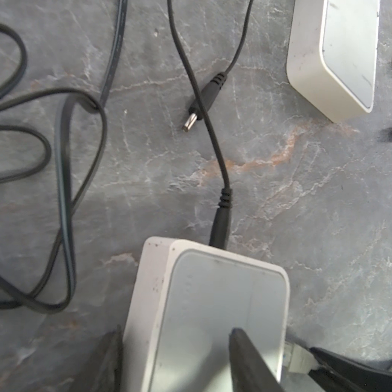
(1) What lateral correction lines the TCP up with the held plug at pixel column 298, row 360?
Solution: 71 mm right
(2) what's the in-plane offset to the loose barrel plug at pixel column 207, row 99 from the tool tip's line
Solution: 20 mm right; 74 mm up
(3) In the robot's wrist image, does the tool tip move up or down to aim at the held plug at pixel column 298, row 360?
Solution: Down
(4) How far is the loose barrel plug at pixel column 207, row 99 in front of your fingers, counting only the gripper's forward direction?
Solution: 67 mm
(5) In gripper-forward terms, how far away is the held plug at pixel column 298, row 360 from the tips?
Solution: 26 mm
